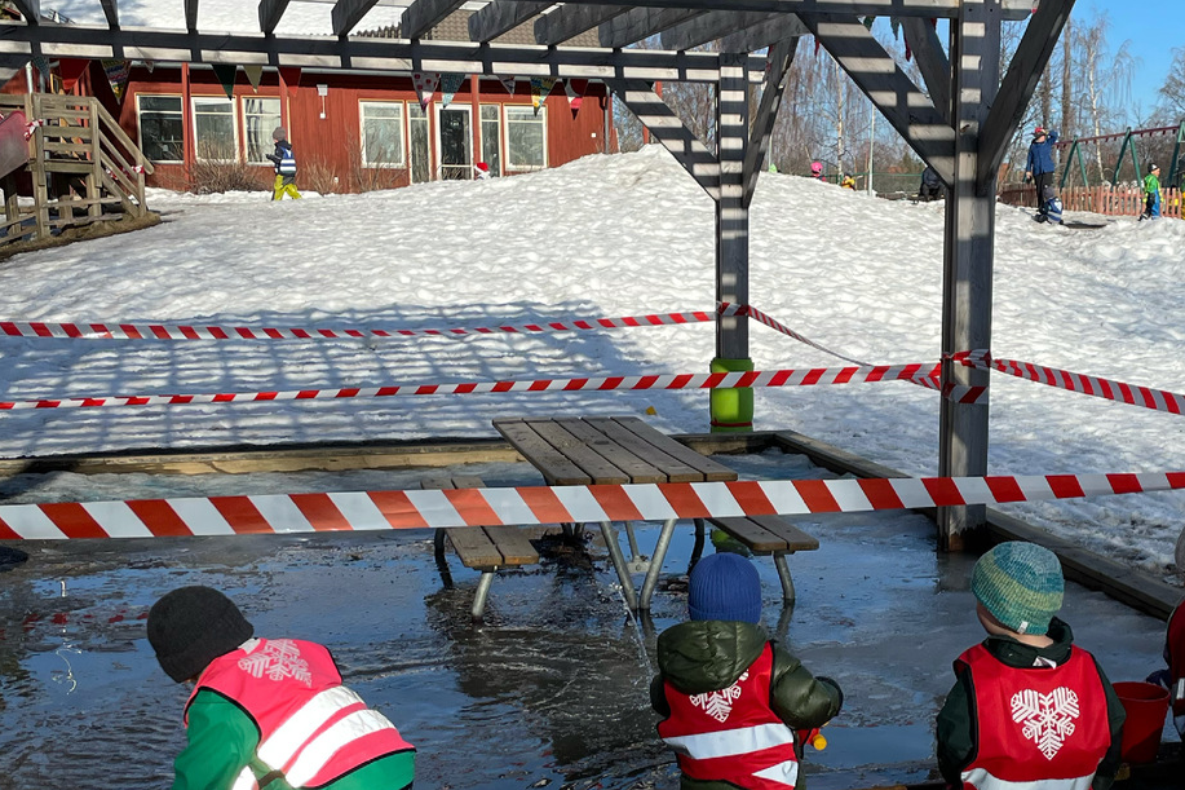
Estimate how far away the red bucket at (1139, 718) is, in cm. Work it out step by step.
Opposite edges: (1137, 681), (1145, 763)
Physical span ~ 26.8 cm
Span in pixels = sqrt((1145 - 1137)**2 + (763 - 681)**2) = 82 px
Focal length ~ 1450 px
Depth = focal length * physical span / span in pixels = 1450 * 26.8 / 82 = 473.9 cm
